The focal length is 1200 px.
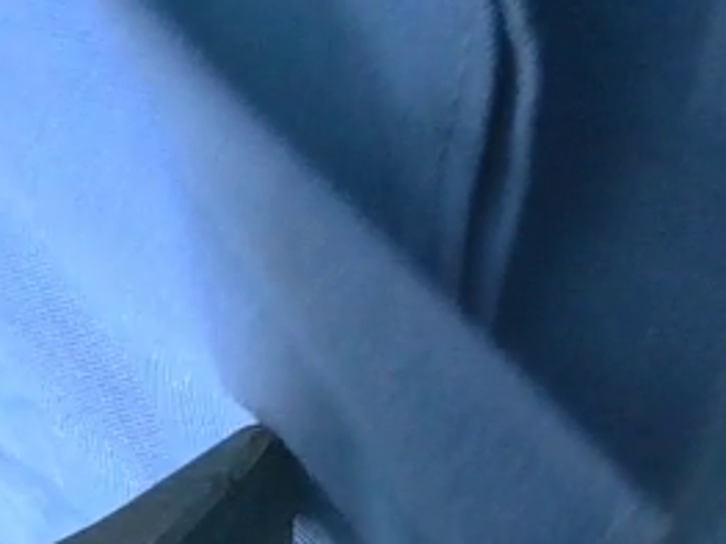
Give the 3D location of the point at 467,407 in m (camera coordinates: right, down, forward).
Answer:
(0.011, 0.014, 0.119)

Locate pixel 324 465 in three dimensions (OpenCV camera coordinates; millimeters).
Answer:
(-4, 22, 139)

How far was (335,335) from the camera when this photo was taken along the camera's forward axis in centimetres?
12.7

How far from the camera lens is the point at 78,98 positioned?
162 mm

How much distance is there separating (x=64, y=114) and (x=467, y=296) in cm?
7.0

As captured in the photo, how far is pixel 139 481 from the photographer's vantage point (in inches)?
8.41

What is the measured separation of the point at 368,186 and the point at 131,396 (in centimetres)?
8.9

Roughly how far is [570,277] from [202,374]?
0.066m

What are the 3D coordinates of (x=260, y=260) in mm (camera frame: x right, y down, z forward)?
(-10, -1, 133)

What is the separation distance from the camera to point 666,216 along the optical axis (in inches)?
4.34

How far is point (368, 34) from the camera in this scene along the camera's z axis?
0.124 m

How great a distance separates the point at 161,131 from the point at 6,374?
0.108 m

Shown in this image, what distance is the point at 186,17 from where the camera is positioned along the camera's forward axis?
0.140 metres

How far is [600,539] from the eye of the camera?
4.61 inches

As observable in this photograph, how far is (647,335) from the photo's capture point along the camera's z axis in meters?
0.114

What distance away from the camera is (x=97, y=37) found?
14.9 centimetres
